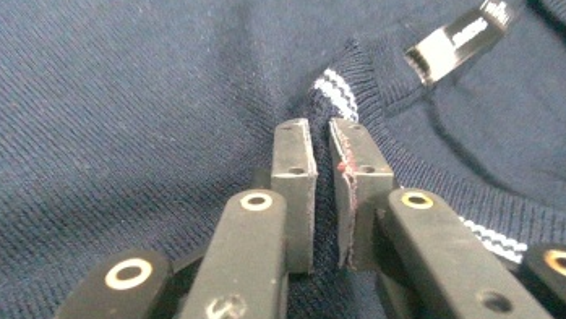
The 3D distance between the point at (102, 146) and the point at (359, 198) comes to 8 cm.
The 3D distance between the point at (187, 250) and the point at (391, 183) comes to 6 cm.
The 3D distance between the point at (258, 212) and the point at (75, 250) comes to 6 cm.
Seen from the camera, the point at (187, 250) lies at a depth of 10 cm.
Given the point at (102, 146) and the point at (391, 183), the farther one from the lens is the point at (102, 146).
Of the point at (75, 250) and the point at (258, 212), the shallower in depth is the point at (258, 212).
